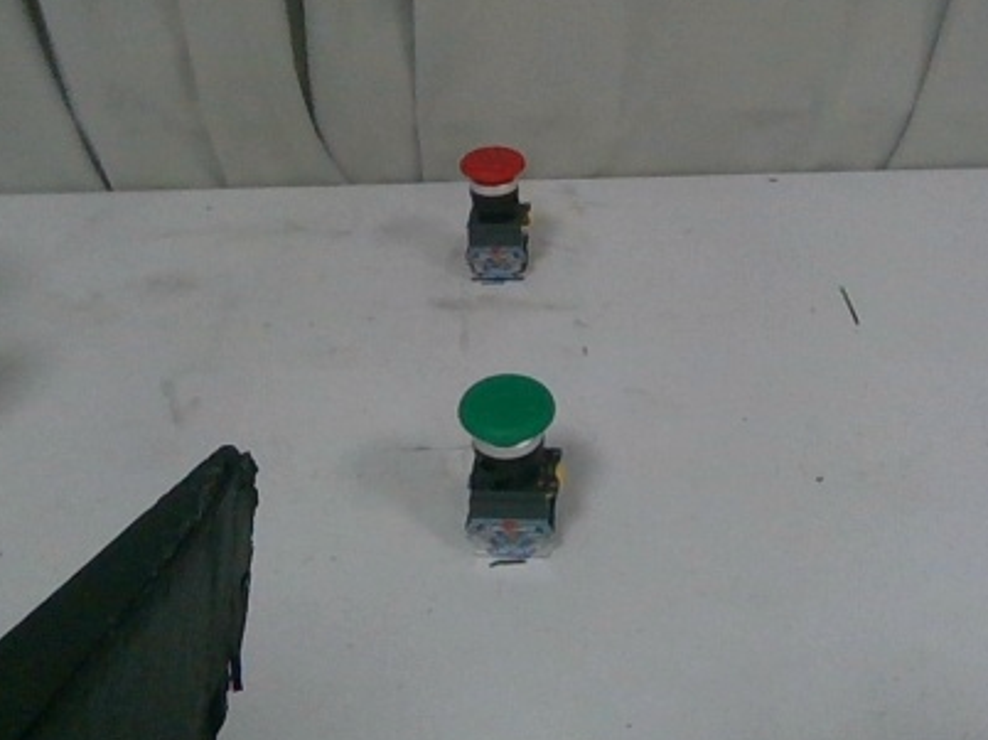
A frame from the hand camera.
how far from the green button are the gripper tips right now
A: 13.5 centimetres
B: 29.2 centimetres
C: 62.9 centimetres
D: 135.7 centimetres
B: 29.2 centimetres
